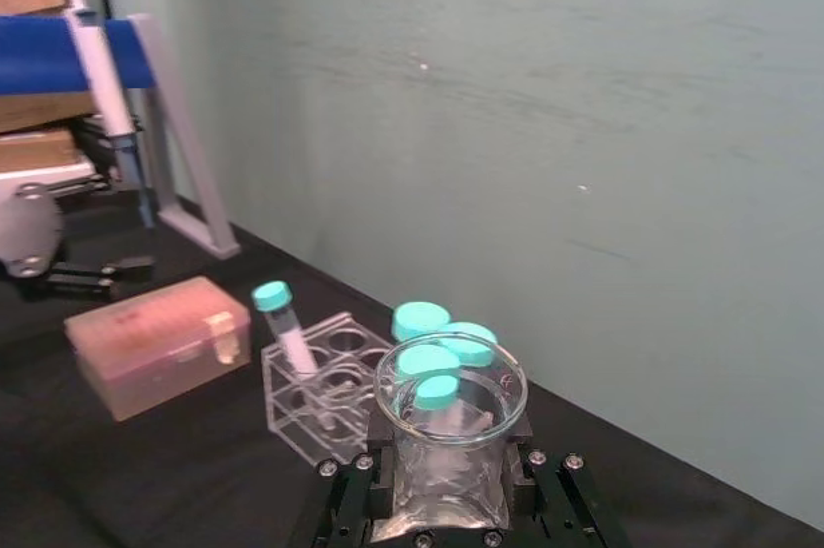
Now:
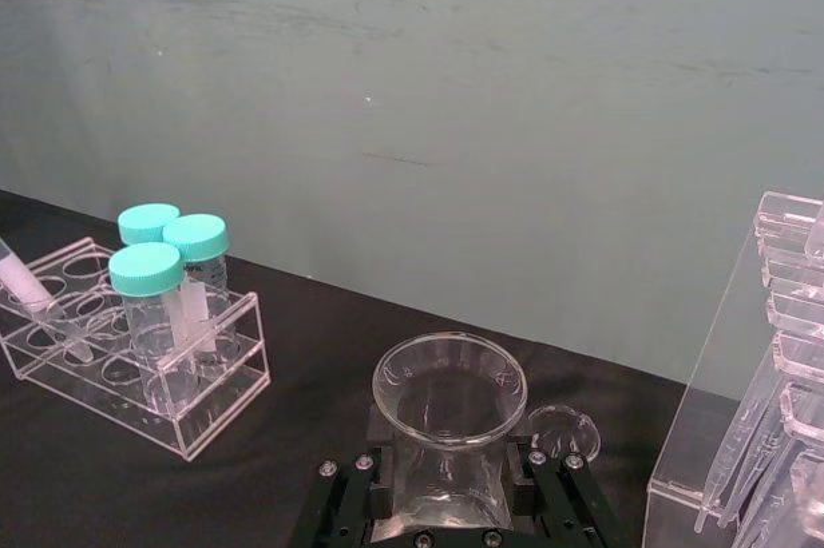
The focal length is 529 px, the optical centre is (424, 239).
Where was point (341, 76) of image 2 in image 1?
[559, 163]
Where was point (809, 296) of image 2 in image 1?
out of view
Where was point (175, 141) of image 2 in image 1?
[385, 200]
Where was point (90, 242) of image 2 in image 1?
[348, 316]
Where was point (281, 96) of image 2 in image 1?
[493, 174]
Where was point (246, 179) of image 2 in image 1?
[443, 245]
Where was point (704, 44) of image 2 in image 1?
out of view
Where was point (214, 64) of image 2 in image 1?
[435, 138]
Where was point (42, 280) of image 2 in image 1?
[311, 350]
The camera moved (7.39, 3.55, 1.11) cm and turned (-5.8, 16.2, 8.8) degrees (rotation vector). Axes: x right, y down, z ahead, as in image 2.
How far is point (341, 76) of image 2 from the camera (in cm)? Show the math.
In image 1: (559, 163)
Lens distortion: small
Corrected for the turn = (559, 163) rotated by (5.8, -16.2, -8.8) degrees = (391, 102)
Parallax in x = 391 − 341 = 50 px
Pixels from centre = 391 − 424 = -33 px
Depth = (focal length × move right − pixels from centre × move ahead) / parallax = (529 × 7.39 − (-33) × 1.11) / 50 = (3909.31 − (-36.63)) / 50 = 3945.94 / 50 = 78.9 cm
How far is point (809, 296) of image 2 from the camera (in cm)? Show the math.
In image 1: out of view, so can't triangulate
Depth ≈ 16.4 cm
